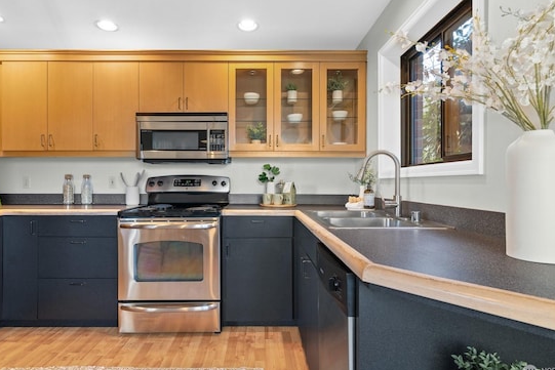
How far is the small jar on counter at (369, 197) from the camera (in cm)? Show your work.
Edges: (369, 184), (369, 208)
Real size ≈ 17.5 cm
Apparent size = 208 - 184 = 24 px
Focal length ≈ 330 px
Depth = focal length · real size / apparent size = 330 · 17.5 / 24 = 240.6 cm
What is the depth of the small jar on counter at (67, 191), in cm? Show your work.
Edges: (68, 173), (68, 205)
Real size ≈ 28.1 cm
Apparent size = 205 - 173 = 32 px
Depth = focal length · real size / apparent size = 330 · 28.1 / 32 = 289.8 cm
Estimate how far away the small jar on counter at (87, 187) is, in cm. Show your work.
Edges: (87, 174), (86, 205)
Real size ≈ 27.6 cm
Apparent size = √((87 - 86)² + (205 - 174)²) = 31 px
Depth = focal length · real size / apparent size = 330 · 27.6 / 31 = 293.8 cm
